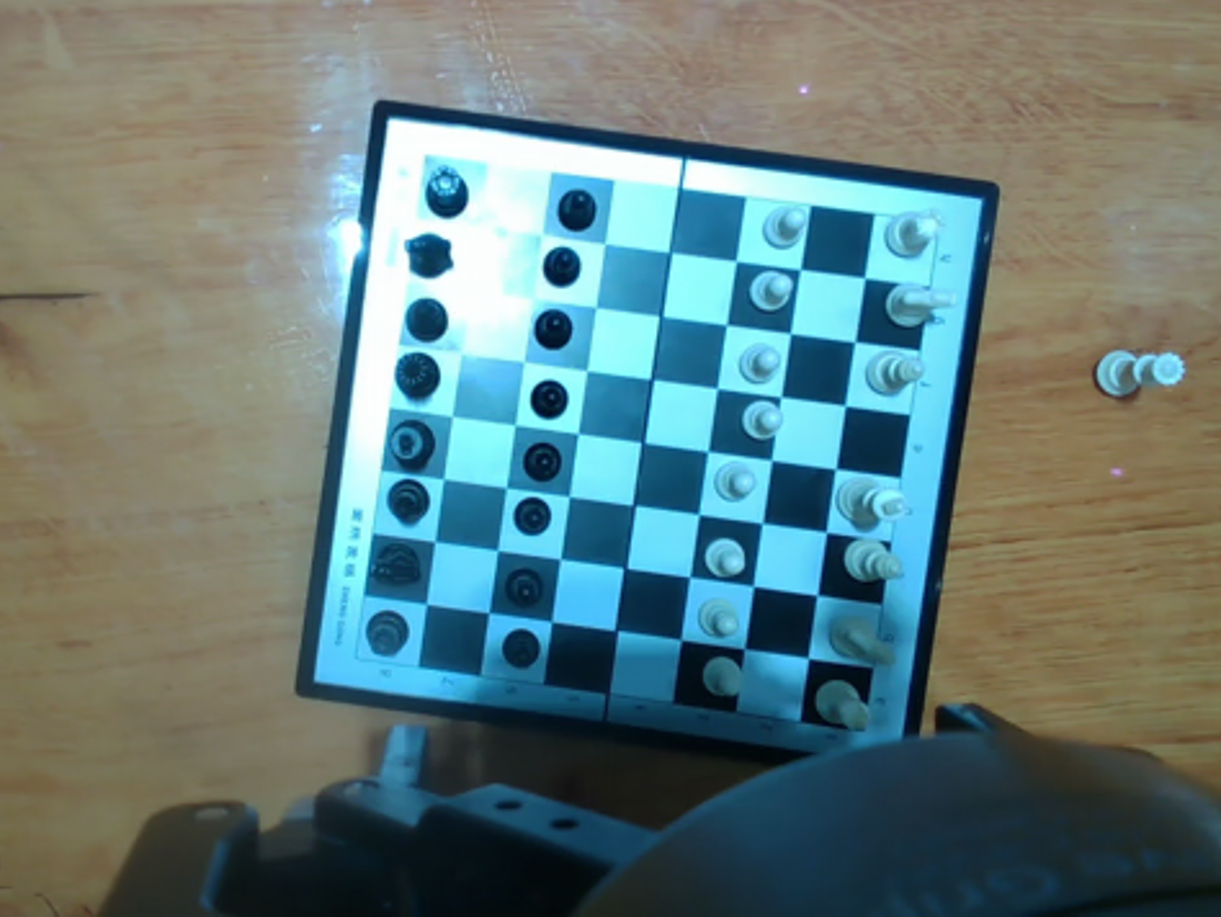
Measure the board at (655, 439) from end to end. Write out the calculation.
Real size ~ 21.9 cm
Edge pixels: (337, 397), (953, 480)
Size in the image = sqrt((953 - 337)**2 + (480 - 397)**2) = 622 px
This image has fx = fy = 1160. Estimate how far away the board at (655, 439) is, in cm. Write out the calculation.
Distance = focal length * real size / size in the image = 1160 * 21.9 / 622 = 40.8 cm
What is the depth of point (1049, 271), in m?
0.42
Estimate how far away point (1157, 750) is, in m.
0.43
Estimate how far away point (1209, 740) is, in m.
0.43
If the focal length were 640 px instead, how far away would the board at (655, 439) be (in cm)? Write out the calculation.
Distance = focal length * real size / size in the image = 640 * 21.9 / 622 = 22.5 cm
